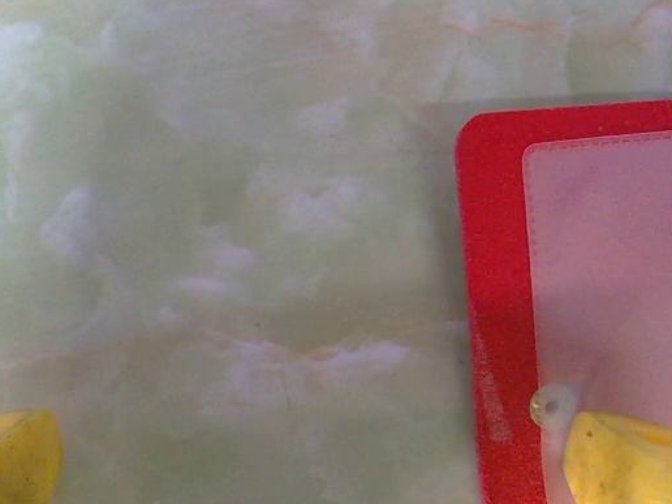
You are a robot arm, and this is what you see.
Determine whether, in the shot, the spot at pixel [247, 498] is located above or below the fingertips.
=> below
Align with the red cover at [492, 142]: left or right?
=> right
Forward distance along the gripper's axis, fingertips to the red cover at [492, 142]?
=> 1.1 inches
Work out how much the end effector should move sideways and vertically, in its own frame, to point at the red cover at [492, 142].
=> 1.4 inches to the right / 1.6 inches up
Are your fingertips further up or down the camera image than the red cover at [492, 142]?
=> down
